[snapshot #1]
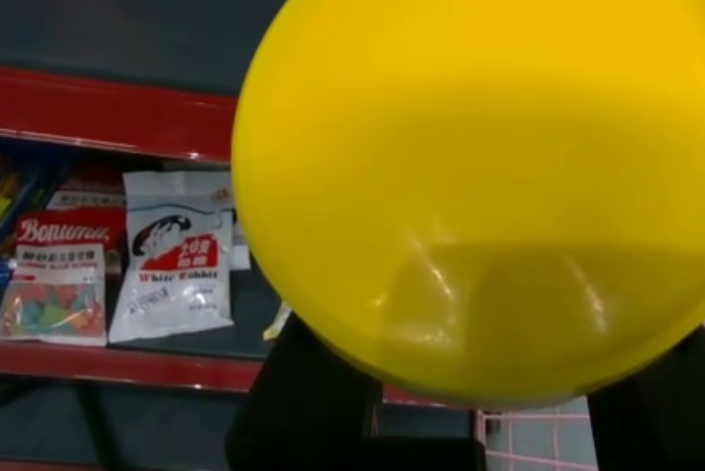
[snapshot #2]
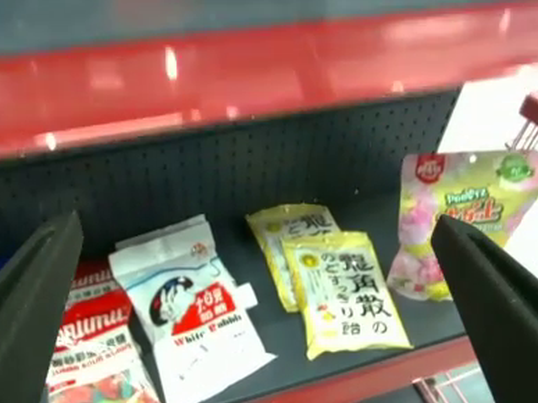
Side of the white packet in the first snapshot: left.
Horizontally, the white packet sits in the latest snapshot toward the left.
